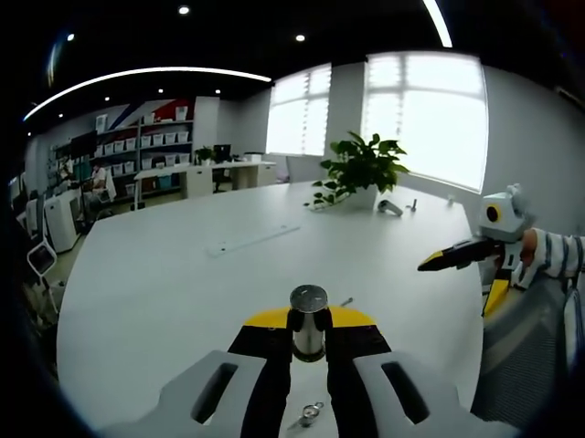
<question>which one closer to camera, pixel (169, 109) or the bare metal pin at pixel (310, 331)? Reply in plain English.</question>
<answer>Of the bare metal pin at pixel (310, 331) and pixel (169, 109), the one nearer the lens is the bare metal pin at pixel (310, 331).</answer>
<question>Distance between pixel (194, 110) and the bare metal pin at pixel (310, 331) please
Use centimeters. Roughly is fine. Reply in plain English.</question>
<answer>The distance separating pixel (194, 110) and the bare metal pin at pixel (310, 331) is roughly 548 cm.</answer>
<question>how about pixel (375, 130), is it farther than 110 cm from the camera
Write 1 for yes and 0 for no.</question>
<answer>1</answer>
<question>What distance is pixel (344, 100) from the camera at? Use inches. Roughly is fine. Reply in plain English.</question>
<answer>Looking through the camera, pixel (344, 100) is about 95 in away.</answer>
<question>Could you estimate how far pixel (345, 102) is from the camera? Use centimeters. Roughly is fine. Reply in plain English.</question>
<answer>Pixel (345, 102) is at a depth of 240 cm.</answer>
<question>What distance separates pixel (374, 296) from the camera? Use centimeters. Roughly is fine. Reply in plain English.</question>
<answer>The camera sees pixel (374, 296) at a depth of 33 cm.</answer>
